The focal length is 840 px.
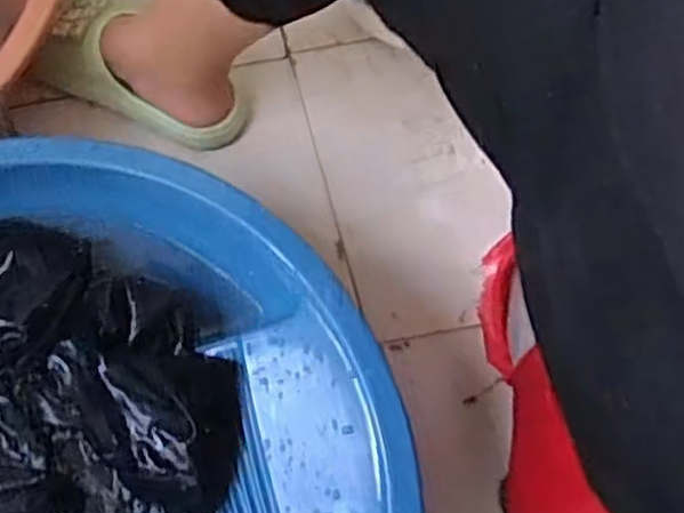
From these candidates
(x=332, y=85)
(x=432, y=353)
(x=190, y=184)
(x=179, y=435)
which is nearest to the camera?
(x=179, y=435)

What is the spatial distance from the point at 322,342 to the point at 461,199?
0.28m

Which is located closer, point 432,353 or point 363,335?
point 363,335

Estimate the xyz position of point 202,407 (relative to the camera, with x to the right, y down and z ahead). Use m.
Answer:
(-0.094, 0.103, 0.565)

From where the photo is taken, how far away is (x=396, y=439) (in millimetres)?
563

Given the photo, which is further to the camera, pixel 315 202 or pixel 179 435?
pixel 315 202

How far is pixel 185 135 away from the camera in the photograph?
2.541 feet

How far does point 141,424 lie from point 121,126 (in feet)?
1.11

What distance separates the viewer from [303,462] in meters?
0.56

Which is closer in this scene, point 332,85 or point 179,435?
point 179,435

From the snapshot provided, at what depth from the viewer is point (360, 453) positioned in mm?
562

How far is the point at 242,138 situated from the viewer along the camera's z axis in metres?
0.79

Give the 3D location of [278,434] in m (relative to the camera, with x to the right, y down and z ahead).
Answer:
(-0.043, 0.119, 0.566)

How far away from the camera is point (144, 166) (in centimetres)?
59.9

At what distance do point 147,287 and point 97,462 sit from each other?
5.05 inches

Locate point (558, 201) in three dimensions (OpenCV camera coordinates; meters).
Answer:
(0.098, -0.026, 0.414)

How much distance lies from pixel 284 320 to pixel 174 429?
110mm

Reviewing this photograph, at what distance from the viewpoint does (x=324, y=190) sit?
2.603 feet

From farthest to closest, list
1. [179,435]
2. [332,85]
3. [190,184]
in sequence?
[332,85], [190,184], [179,435]

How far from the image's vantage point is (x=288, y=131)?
0.80 meters

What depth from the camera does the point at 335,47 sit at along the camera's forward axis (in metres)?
0.84

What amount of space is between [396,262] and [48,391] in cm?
34.3

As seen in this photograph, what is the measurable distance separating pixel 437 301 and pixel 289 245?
20.7 centimetres
